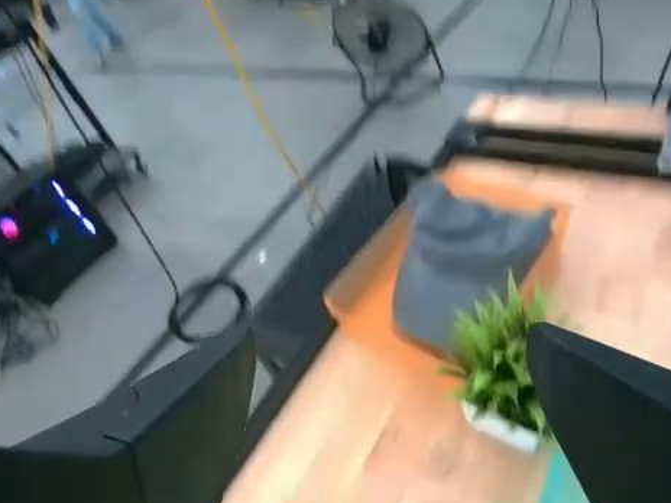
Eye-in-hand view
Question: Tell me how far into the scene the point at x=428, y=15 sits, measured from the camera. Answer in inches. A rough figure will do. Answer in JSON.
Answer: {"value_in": 138}

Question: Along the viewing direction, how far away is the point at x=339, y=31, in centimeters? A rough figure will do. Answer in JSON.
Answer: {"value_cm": 271}

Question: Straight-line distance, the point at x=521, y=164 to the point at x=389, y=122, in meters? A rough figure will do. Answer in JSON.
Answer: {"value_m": 1.94}

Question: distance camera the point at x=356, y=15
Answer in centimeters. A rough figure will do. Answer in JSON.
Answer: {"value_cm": 260}

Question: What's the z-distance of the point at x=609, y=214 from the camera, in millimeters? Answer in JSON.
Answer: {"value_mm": 587}

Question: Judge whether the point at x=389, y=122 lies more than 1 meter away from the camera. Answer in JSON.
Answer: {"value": true}

